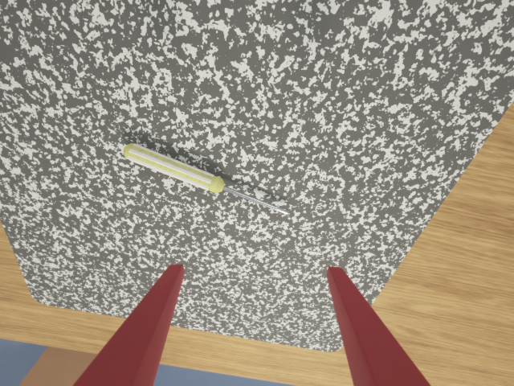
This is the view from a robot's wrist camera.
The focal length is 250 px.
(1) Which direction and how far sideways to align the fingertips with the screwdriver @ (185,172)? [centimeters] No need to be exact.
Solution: left by 5 cm
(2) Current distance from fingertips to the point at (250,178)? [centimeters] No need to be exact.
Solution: 9 cm
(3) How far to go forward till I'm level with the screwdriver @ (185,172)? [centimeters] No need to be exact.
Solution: 8 cm
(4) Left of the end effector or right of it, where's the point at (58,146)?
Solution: left
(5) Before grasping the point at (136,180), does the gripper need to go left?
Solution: yes
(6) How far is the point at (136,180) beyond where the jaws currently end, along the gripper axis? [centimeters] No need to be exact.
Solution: 9 cm
